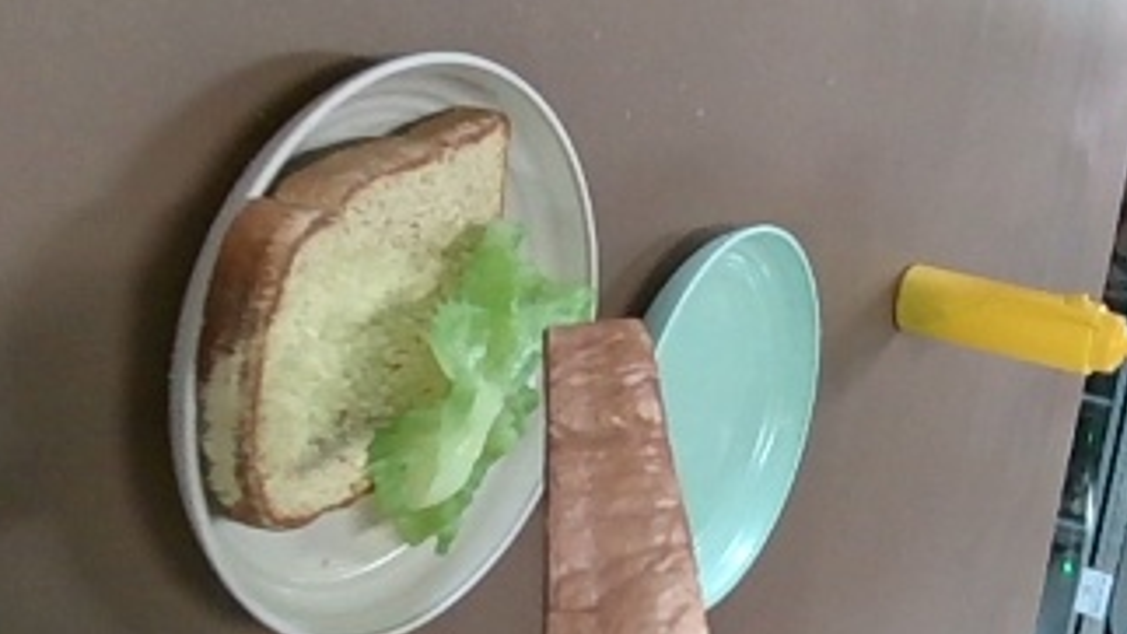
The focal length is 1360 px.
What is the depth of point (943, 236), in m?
1.008
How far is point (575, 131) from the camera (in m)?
0.546
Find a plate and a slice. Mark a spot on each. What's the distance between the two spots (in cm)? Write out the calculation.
Plate: pixel (341, 579), depth: about 46.3 cm
Slice: pixel (334, 271), depth: about 38.1 cm
Difference in the image plane: about 10.1 cm
Depth difference = 46.3 - 38.1 = 8.2 cm
Distance = sqrt(difference in the image plane^2 + depth difference^2) = sqrt(10.1^2 + 8.2^2) = 13.0 cm
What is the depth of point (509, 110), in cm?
47.0
